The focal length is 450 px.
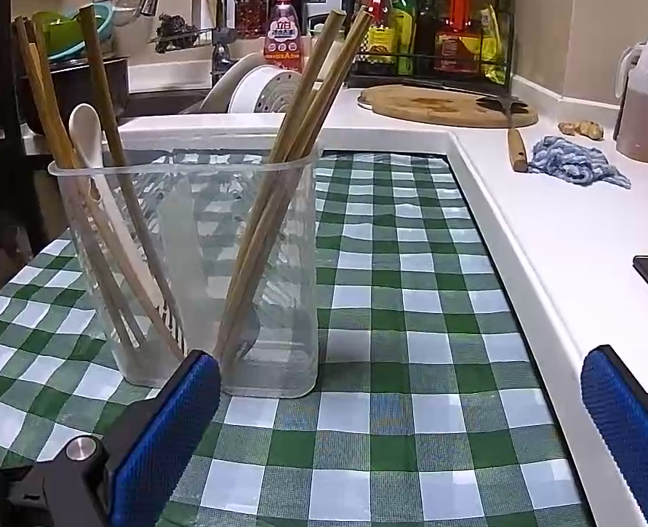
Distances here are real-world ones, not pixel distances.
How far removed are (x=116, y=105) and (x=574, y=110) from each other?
2.727 feet

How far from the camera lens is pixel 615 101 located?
664 mm

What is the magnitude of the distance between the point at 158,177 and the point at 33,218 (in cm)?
79.5

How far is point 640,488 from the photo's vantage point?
0.063 metres

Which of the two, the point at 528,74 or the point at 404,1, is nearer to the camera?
the point at 528,74

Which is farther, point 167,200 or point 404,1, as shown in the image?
point 404,1

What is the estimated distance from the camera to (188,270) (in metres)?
0.238

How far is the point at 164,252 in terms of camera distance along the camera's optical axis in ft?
0.764

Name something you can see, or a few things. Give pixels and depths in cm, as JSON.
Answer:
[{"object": "cutting board", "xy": [442, 105], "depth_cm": 74.5}, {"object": "white spoon", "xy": [86, 132], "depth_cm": 22.8}, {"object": "white countertop", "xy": [582, 229], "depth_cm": 34.8}]

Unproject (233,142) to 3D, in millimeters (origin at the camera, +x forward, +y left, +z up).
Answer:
(690, 149, 190)

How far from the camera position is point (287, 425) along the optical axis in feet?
0.844

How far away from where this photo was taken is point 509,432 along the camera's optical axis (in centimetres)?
23.8

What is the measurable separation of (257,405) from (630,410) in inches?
9.14

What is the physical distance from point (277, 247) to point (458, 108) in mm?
612

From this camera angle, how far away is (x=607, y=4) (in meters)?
0.572

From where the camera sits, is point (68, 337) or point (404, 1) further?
point (404, 1)

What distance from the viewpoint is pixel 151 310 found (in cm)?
25.4

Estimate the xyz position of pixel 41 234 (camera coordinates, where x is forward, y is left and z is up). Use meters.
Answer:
(0.814, 0.610, 0.047)
